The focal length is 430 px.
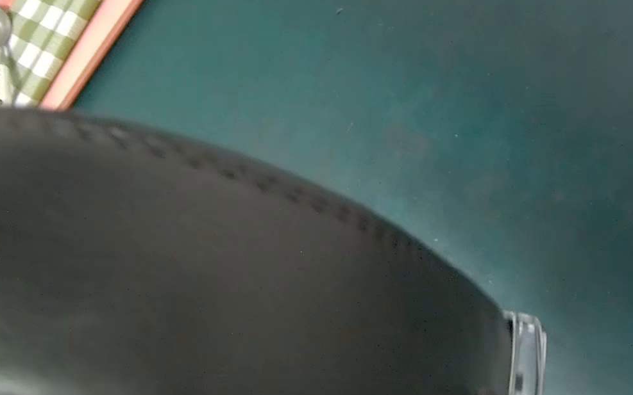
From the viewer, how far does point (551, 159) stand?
26.5cm

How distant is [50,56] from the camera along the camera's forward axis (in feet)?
1.679

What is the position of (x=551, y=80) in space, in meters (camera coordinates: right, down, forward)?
(0.165, -0.077, 0.277)

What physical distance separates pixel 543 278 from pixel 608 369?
2.24 inches

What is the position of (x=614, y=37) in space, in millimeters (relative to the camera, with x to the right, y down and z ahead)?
(204, -103, 263)

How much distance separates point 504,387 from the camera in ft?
0.295

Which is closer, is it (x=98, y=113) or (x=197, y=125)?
(x=197, y=125)

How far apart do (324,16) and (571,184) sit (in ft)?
0.812

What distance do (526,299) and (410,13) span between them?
22.7 cm

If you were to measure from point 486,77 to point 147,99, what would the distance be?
0.330 metres

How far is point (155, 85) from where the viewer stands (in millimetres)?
461

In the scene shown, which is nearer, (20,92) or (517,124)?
(517,124)

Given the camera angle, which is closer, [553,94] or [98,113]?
[553,94]

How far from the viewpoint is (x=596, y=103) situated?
0.259m

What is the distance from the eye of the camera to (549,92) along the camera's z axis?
275 mm

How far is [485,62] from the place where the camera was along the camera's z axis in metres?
0.303

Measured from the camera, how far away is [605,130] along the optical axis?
0.829 feet
